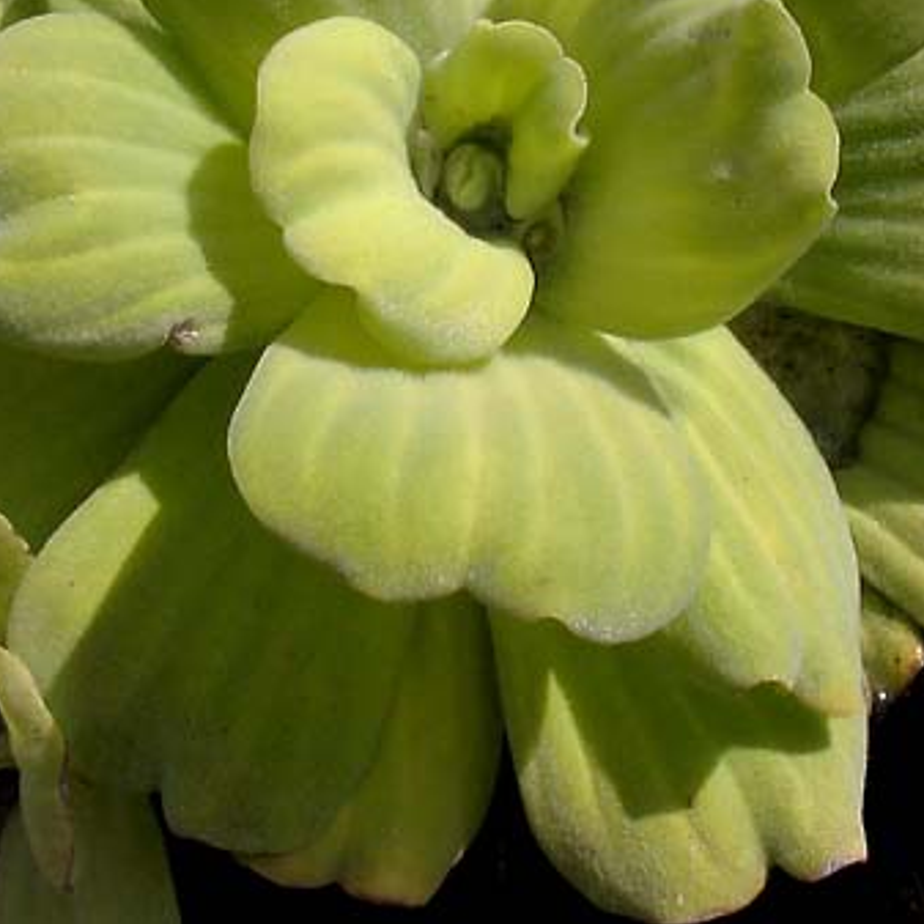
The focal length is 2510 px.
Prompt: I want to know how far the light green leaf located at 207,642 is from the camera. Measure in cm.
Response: Approx. 30.4 centimetres

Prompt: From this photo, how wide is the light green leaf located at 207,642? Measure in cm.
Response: Approx. 5.0 centimetres

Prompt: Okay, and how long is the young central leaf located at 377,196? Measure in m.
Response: Approx. 0.043 metres

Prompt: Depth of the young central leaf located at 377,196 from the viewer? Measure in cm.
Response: Approx. 29.0 centimetres

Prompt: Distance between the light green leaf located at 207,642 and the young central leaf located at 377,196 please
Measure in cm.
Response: Approx. 5.9 centimetres

